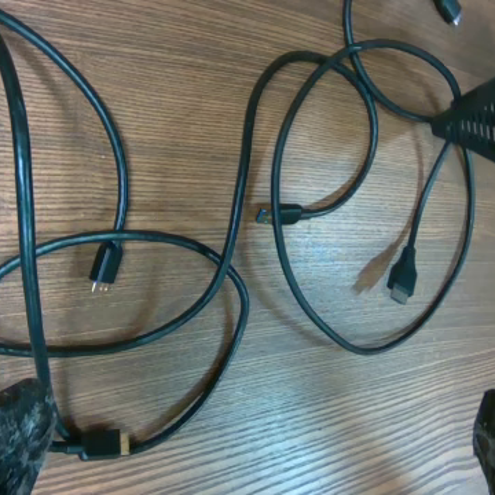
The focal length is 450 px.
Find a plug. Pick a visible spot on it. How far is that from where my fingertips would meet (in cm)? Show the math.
Where the fingertips would meet: pixel (265, 406), depth: about 9.5 cm
Plug: pixel (403, 274), depth: about 37.0 cm
Ahead = object depth - fingertip depth = 37.0 - 9.5 = 27.5 cm
Right of the fingertips: about 11.2 cm
Down from the fingertips: about -1.3 cm
Total distance = sqrt(ahead^2 + right^2 + down^2) = sqrt(27.5^2 + 11.2^2 + (-1.3)^2) = 29.7 cm
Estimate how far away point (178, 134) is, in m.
0.261
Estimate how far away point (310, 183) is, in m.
0.317
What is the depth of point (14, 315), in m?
0.225
